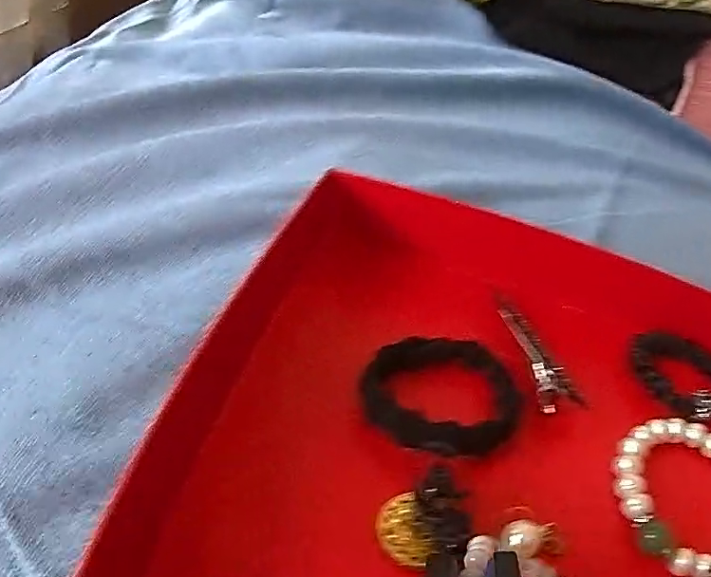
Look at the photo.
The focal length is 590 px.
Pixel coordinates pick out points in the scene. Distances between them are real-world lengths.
The straight-line distance between the spot at (21, 121) and the spot at (66, 10) is 25 in.
The spot at (21, 121) lies at roughly 13 in from the camera.
Seen from the camera, of the spot at (88, 293) and the spot at (66, 10) the further one is the spot at (66, 10).
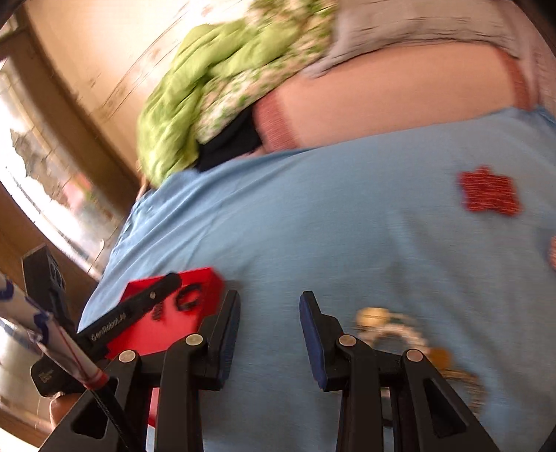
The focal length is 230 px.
The straight-line distance between the spot at (127, 277) and the spot at (345, 175) is 21 in.
The spot at (237, 346) lies at roughly 9 in from the camera.
Seen from the camera, of the spot at (450, 159) and the spot at (127, 277) the further one is the spot at (127, 277).
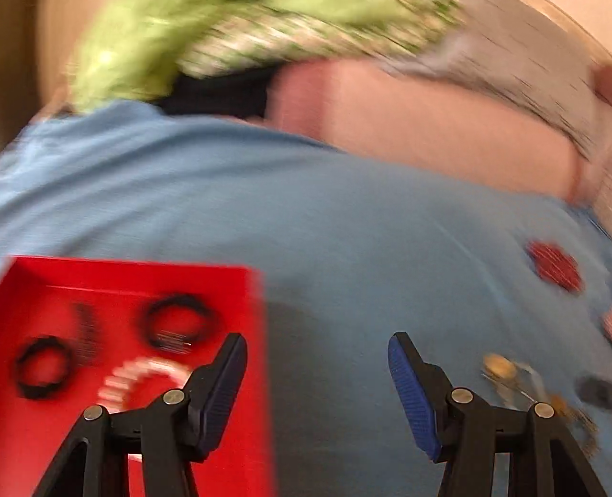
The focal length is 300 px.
The straight-line distance between the spot at (405, 224) and the spot at (181, 357) is 11 in.
The spot at (412, 329) lies at roughly 9 in from the camera.
Seen from the camera, of the spot at (228, 471) and the spot at (405, 224) the further one is the spot at (405, 224).
